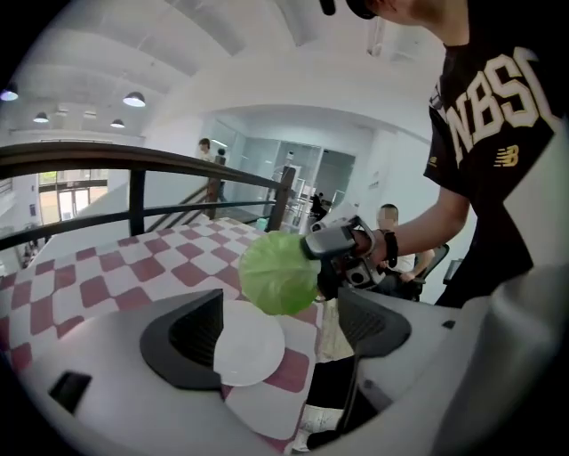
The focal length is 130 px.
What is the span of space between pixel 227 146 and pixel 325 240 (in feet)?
14.71

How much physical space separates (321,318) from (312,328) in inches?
1.55

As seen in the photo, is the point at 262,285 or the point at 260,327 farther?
the point at 260,327

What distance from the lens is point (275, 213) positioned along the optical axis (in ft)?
6.22

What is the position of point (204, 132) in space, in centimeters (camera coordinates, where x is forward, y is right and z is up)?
(261.9, -194.6, 231.6)

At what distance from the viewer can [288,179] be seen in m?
1.81

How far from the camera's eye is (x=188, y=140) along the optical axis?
100.90 inches

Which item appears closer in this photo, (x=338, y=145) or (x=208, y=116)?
(x=208, y=116)

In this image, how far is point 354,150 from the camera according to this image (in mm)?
2944

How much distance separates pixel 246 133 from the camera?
366.3cm

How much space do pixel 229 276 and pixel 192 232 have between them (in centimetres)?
28.0

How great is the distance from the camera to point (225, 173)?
27.55 inches

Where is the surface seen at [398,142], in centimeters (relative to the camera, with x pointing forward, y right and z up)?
(121.2, 143.3, 105.9)

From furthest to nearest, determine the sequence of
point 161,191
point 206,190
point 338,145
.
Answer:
point 338,145 > point 206,190 > point 161,191

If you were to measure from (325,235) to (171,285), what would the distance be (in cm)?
32.6

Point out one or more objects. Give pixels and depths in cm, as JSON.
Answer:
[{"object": "cabbage", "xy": [277, 272], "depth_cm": 10.4}, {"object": "dish", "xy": [250, 348], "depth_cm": 16.8}]

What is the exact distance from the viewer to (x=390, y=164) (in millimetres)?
1407

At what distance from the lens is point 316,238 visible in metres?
0.12
